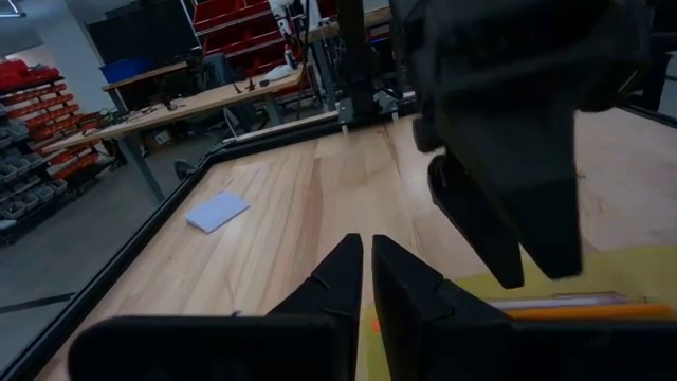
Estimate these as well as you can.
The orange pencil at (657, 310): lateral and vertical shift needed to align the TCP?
right 19.6 cm, down 9.2 cm

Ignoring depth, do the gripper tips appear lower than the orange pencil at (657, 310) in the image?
no

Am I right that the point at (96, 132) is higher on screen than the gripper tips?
yes

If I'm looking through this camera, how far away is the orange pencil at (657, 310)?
22.1 cm

